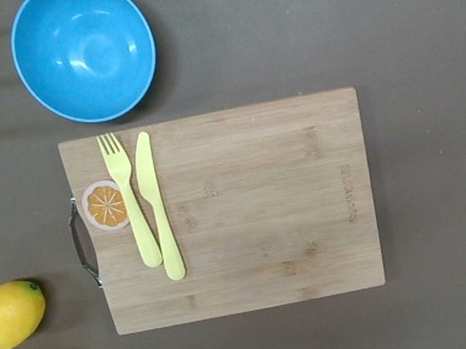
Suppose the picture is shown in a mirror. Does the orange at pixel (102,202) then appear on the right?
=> Yes
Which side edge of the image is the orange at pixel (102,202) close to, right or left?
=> Left
